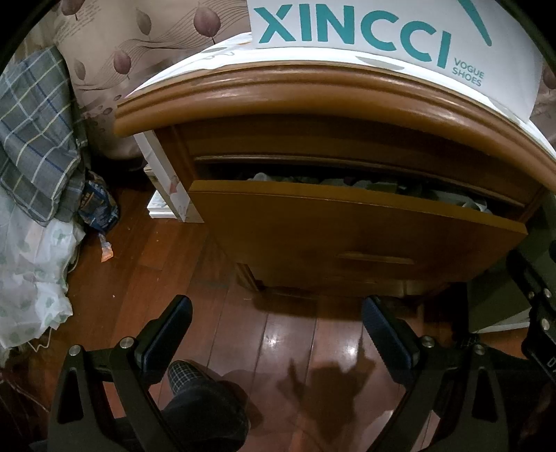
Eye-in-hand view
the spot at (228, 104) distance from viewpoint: 111 mm
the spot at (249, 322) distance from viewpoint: 489 mm
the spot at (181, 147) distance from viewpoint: 176 mm
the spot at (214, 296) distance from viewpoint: 532 mm
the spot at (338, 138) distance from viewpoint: 146 mm
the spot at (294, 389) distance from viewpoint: 393 mm
